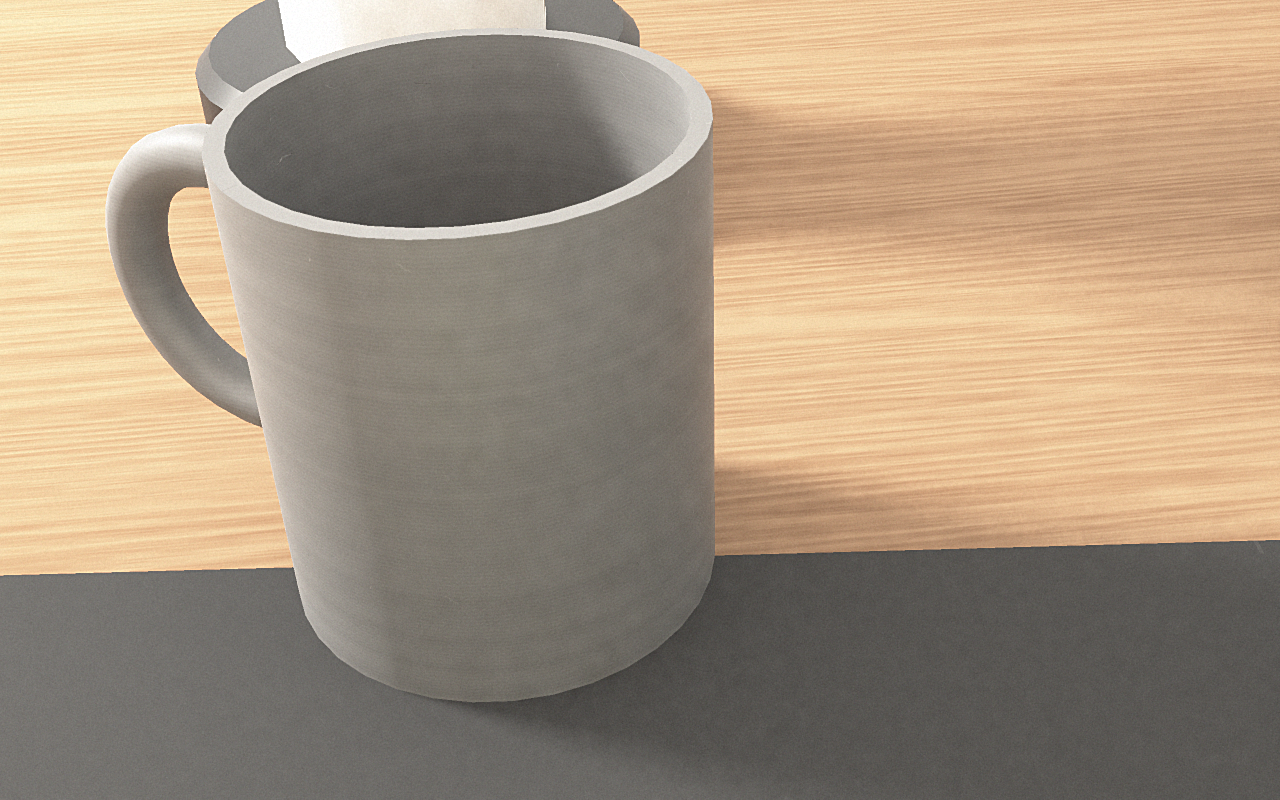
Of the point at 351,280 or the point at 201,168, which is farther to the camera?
the point at 201,168

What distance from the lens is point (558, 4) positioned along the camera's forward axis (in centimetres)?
37.6

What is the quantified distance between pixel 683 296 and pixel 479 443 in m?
0.035

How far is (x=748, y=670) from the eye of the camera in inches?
8.82

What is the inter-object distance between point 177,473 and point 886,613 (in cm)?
13.5

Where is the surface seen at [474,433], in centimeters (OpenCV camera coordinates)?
(-2.2, 0.4, 19.2)

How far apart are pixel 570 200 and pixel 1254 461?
13.4 cm

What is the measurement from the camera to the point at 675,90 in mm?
214

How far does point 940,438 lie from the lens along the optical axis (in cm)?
27.5

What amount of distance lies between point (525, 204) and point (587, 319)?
66mm

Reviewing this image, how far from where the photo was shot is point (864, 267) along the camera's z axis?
0.329 meters

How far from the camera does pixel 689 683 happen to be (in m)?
0.222

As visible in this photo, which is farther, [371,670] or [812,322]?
[812,322]

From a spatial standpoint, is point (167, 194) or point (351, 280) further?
point (167, 194)

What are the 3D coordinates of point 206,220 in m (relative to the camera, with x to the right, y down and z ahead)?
(-0.107, -0.044, 0.359)

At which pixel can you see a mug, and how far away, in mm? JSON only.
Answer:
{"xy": [462, 360], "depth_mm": 185}

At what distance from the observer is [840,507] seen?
10.18 inches

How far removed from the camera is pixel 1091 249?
332 millimetres
